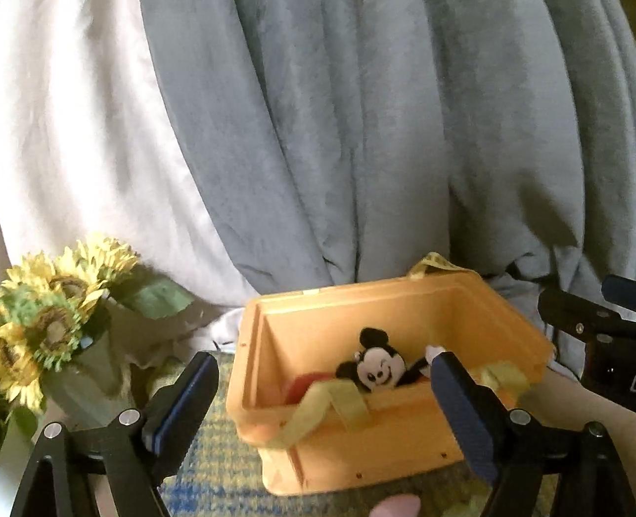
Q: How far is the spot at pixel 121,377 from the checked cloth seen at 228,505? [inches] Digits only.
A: 8
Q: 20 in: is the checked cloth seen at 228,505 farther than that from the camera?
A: nope
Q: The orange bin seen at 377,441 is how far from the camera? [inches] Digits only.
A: 9
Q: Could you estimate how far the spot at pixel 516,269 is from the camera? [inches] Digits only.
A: 16
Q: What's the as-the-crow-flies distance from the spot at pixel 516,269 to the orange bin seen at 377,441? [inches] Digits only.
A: 14
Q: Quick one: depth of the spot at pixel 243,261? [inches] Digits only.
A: 17
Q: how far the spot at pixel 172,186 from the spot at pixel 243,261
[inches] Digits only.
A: 6
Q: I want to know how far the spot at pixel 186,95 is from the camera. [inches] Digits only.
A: 12
